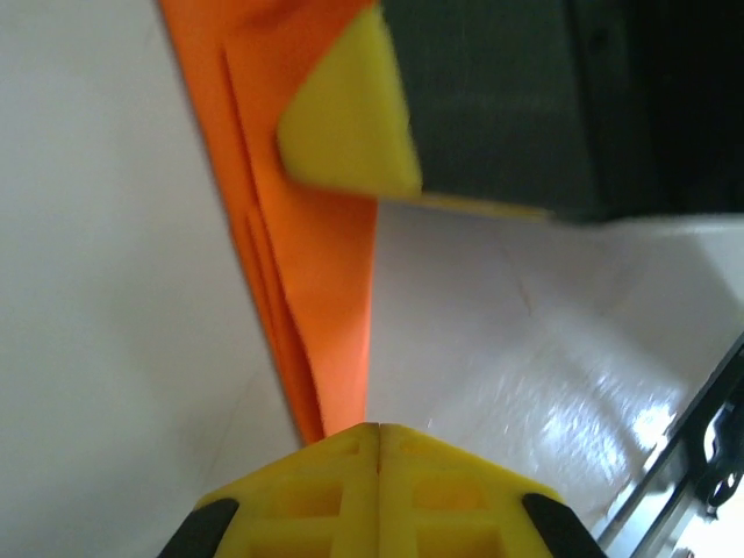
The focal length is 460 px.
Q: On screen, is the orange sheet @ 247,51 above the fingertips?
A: Yes.
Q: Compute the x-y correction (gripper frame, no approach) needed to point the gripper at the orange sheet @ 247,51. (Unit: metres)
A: Move 0.032 metres left and 0.074 metres up.
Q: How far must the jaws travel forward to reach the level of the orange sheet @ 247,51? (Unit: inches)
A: 2.0 inches along the approach axis.
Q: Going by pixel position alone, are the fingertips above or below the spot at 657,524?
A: The fingertips appear above the spot at 657,524 in the frame.
